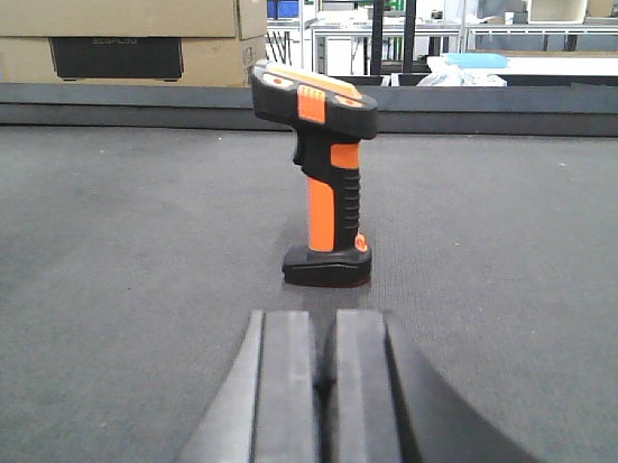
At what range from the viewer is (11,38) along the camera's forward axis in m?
1.03

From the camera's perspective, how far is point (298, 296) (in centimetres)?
47.0

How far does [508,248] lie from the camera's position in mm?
543

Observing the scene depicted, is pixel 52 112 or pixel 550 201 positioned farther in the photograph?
pixel 52 112

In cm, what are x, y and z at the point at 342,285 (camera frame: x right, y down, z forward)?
(2.9, 4.6, 48.0)

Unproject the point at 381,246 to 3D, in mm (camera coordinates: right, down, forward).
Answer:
(73, 15, 554)

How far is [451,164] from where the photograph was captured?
0.80 meters

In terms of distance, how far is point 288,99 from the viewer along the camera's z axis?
0.41 metres

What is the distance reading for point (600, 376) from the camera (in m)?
0.36

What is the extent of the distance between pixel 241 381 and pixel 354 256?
0.38m

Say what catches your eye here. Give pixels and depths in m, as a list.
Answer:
- scanner gun (328, 191): 0.455 m

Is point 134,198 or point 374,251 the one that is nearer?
point 374,251

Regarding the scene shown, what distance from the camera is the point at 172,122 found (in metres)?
1.04

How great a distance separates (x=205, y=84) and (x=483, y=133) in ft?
1.70

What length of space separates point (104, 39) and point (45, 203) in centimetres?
46.9

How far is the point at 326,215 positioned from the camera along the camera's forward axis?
464 millimetres

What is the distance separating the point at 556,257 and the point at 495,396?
0.731 feet

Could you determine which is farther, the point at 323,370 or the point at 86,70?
the point at 86,70
